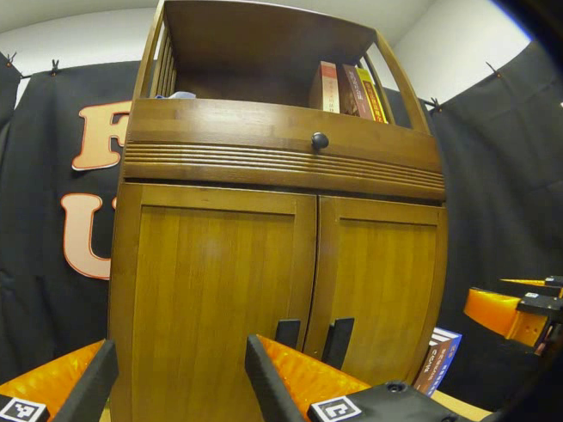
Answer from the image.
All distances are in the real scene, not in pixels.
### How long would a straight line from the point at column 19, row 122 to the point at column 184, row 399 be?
48.7 in

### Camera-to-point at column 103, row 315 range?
29.8 in

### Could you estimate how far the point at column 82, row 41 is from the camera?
36.8 in

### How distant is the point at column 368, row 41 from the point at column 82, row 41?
55.6 in

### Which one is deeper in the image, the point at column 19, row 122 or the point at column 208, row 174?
the point at column 19, row 122

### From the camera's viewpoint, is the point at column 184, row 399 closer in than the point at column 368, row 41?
yes

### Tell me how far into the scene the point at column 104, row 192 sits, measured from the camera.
31.3 in

